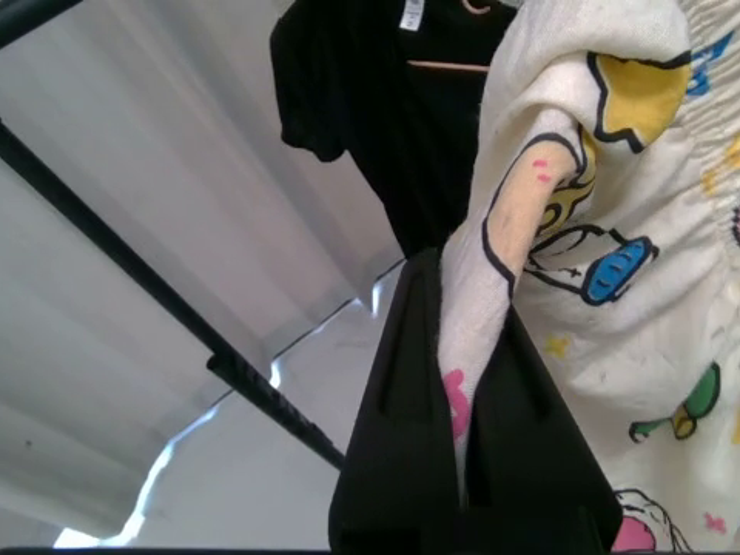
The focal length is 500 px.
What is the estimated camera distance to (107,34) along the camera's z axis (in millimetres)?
941

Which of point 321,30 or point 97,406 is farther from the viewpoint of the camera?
point 97,406

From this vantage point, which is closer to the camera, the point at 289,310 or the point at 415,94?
the point at 415,94

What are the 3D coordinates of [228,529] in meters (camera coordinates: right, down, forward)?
(-0.365, 0.657, 1.318)

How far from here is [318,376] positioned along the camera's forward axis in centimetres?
155.3

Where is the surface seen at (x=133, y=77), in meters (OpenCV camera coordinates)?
(-0.467, -0.395, 1.018)

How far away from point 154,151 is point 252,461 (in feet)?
2.841

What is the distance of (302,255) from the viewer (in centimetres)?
152.2

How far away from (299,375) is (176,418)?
0.414 m

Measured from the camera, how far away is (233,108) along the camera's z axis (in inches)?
45.19

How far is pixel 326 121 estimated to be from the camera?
69.9 centimetres

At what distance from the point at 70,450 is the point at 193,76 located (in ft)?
3.371

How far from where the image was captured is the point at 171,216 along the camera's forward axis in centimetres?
126.0

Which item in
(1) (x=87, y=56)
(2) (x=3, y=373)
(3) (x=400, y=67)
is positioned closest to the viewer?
(3) (x=400, y=67)

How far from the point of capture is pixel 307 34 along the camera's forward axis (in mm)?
585

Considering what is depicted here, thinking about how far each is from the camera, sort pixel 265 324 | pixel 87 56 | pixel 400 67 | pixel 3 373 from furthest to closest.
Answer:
pixel 265 324, pixel 3 373, pixel 87 56, pixel 400 67

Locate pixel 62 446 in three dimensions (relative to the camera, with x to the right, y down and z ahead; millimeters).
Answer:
(-802, 442, 1349)

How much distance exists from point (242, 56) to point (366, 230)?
64.0 centimetres

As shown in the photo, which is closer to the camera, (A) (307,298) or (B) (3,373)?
(B) (3,373)

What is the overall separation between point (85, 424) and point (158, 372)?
222 mm

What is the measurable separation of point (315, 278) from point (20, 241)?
76.0cm

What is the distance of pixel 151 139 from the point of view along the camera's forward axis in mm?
1110

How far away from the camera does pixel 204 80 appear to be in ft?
3.548
